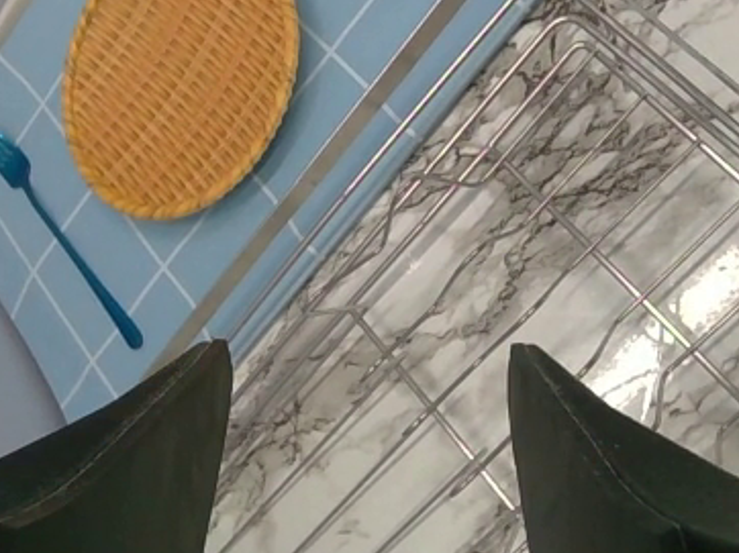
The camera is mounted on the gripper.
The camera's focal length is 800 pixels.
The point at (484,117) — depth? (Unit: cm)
Close to 39.8 centimeters.
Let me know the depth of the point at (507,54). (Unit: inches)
It's about 15.5 inches away.
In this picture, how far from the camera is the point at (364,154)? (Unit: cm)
About 42.5 centimeters.
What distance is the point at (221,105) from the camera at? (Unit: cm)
Depth: 46.7 centimeters.
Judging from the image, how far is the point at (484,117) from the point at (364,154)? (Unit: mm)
It comes to 68 millimeters.
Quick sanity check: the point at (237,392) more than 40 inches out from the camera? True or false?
False.
